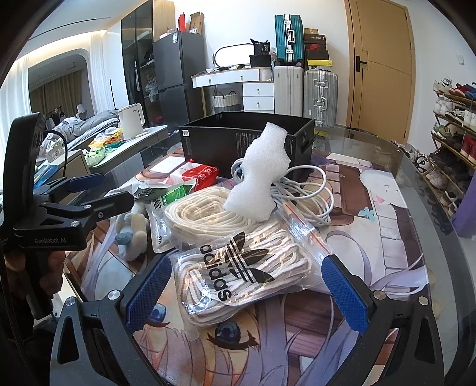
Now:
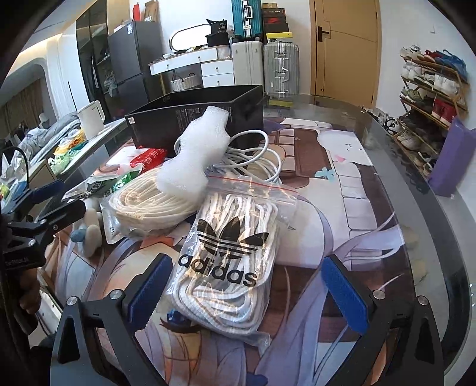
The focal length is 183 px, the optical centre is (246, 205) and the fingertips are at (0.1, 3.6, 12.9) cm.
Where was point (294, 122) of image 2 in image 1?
[338, 158]
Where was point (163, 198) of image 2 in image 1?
[223, 218]
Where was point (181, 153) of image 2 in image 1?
[246, 175]
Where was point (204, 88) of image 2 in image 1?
[255, 112]
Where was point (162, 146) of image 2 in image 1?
[213, 164]
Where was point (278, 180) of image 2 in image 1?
[328, 216]
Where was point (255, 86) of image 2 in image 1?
[309, 120]
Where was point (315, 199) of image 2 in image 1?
[358, 237]
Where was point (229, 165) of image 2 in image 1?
[286, 196]
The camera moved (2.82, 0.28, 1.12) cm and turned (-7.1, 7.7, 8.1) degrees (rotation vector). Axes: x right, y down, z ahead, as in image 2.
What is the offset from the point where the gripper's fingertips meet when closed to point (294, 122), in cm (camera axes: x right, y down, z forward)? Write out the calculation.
Same point in image 1: (338, 158)
Lens distortion: too large to triangulate
Estimated depth ≈ 29.7 cm
Right of the camera ≈ 8.5 cm
Down from the camera ≈ -14.9 cm
Offset = (right, down, depth) − fingertips = (8.5, -14.9, 29.7) − (0.1, 3.6, 12.9) = (8.4, -18.5, 16.8) cm
Between the fingers? no
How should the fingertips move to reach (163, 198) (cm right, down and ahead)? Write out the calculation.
Same point in image 1: (223, 218)
Lens distortion: too large to triangulate
Estimated depth ≈ 13.7 cm
Right of the camera ≈ -6.8 cm
Down from the camera ≈ -0.6 cm
Offset = (right, down, depth) − fingertips = (-6.8, -0.6, 13.7) − (0.1, 3.6, 12.9) = (-6.9, -4.2, 0.8) cm
Between the fingers? no
